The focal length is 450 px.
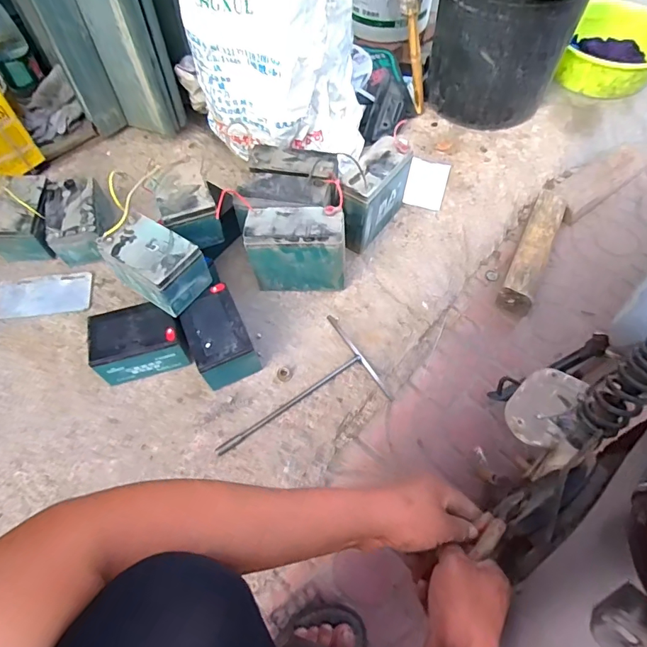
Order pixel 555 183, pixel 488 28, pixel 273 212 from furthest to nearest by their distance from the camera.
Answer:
pixel 555 183 > pixel 488 28 > pixel 273 212

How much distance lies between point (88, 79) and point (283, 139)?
0.497 meters

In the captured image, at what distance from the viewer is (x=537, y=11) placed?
2.988ft

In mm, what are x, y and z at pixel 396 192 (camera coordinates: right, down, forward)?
(155, -280, 952)

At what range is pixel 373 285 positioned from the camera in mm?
918

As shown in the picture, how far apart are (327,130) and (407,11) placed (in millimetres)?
373

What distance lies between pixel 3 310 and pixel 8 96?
67.4cm

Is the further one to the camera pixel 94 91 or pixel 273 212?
pixel 94 91

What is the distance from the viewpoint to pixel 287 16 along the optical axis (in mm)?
723

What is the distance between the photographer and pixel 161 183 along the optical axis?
0.815m

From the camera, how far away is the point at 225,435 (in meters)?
0.761

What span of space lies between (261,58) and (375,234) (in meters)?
0.412

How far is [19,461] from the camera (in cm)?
73.7

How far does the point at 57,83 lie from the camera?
114.8 cm

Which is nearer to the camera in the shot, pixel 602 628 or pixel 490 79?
pixel 602 628

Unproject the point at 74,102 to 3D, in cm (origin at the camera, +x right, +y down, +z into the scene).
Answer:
(-66.2, -58.8, 116.6)

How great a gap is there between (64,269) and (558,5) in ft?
3.777

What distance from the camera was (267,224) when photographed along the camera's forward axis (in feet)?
2.596

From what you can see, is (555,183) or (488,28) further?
(555,183)

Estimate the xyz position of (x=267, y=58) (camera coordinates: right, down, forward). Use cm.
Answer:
(-10.3, -48.6, 80.8)

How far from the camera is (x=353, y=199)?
2.793 feet

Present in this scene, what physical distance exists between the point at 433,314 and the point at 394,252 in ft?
0.546

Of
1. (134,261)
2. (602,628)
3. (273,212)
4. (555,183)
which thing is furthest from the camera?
(555,183)
